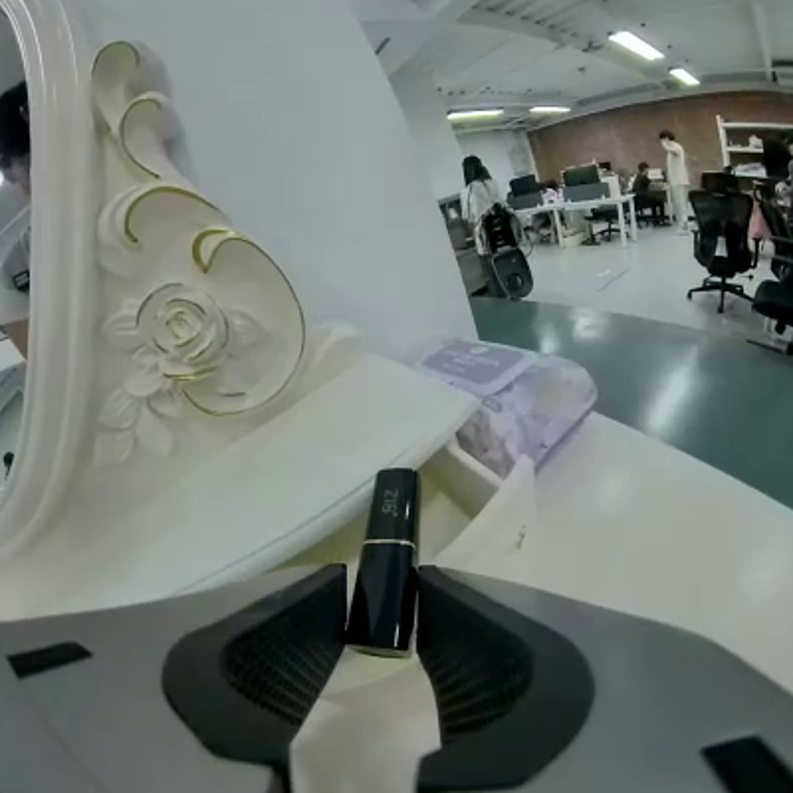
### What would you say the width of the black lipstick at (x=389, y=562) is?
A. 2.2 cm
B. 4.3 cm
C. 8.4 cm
A. 2.2 cm

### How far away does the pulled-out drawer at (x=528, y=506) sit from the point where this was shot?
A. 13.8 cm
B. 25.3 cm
A. 13.8 cm

